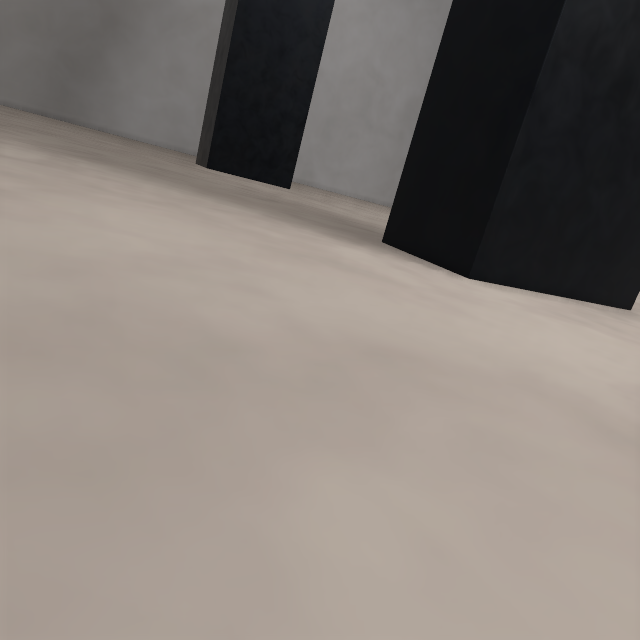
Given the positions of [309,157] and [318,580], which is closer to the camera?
[318,580]

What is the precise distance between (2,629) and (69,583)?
12 mm

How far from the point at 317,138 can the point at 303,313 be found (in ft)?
14.700

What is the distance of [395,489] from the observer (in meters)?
0.142

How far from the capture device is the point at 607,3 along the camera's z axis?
63.2 cm

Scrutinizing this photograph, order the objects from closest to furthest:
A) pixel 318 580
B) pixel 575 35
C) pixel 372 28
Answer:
pixel 318 580 → pixel 575 35 → pixel 372 28

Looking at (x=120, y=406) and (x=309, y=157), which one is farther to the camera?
(x=309, y=157)

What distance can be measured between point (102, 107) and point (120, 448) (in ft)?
13.883

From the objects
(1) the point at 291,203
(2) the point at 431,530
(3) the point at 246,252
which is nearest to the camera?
(2) the point at 431,530

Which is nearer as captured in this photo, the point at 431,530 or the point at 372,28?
the point at 431,530

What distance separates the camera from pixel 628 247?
0.822 m

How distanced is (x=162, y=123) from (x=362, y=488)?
4282 mm

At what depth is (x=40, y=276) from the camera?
0.237 meters

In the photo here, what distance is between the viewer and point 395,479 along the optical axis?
0.482ft

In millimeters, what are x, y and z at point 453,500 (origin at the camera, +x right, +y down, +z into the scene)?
(39, 53, 144)

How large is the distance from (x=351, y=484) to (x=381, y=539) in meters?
0.021

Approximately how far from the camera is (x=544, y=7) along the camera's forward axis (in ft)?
2.074

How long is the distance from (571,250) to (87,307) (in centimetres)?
74.7

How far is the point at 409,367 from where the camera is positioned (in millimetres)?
251

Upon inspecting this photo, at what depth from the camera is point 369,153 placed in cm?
473.0

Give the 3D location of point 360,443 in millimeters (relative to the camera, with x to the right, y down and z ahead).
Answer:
(13, 41, 162)

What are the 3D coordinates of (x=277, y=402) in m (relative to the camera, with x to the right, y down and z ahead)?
(-0.015, 0.029, 0.175)

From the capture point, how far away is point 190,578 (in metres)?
0.094
